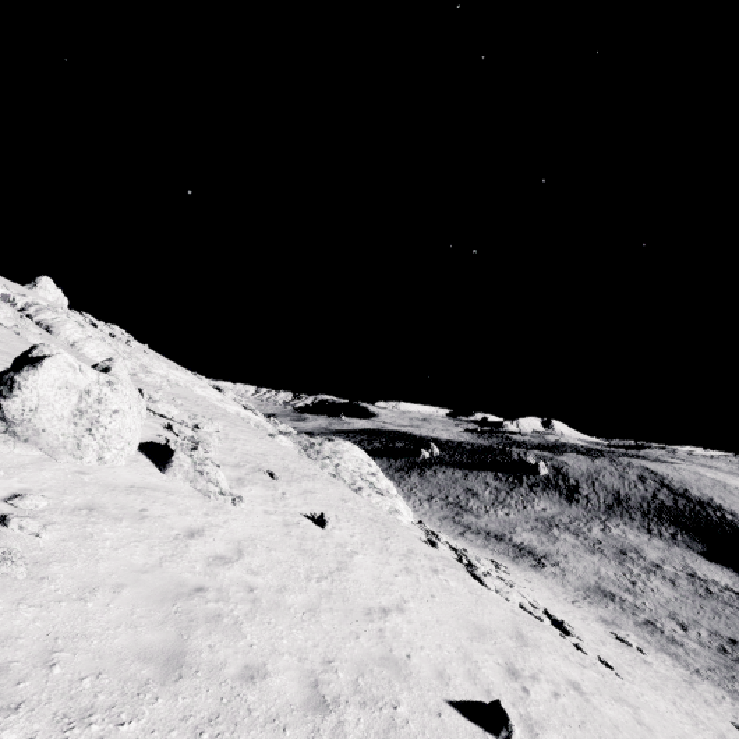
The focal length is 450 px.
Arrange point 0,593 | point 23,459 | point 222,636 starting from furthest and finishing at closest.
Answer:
point 23,459 > point 222,636 > point 0,593

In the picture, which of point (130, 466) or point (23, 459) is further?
point (130, 466)

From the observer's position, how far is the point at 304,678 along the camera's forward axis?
6909 millimetres

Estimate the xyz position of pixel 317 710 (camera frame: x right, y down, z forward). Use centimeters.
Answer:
(-77, 505, 636)

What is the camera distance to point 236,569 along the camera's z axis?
925 cm

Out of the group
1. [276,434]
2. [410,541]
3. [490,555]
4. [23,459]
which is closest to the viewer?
[23,459]

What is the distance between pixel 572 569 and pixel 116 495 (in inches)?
1953

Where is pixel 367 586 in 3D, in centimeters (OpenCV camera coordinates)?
(-6, 576, 1148)

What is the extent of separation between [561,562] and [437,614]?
44070 mm

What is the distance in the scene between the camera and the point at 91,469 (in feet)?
34.4

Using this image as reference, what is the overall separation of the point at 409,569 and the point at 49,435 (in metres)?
10.9

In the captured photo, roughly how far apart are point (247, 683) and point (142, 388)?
53.3 ft

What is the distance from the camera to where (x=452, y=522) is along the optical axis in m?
60.4

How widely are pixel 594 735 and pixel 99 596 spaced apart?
1025cm

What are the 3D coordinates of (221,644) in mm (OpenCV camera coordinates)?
(-2326, 4346, 6810)

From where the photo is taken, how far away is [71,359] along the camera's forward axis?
10.3m

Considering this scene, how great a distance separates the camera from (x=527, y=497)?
7516 cm

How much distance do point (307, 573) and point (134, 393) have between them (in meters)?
7.46

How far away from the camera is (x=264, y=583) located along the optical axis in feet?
30.1

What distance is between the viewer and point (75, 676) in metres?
5.18

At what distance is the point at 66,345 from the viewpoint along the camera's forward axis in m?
21.9

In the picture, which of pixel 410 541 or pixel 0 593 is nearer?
pixel 0 593

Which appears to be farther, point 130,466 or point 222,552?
point 130,466
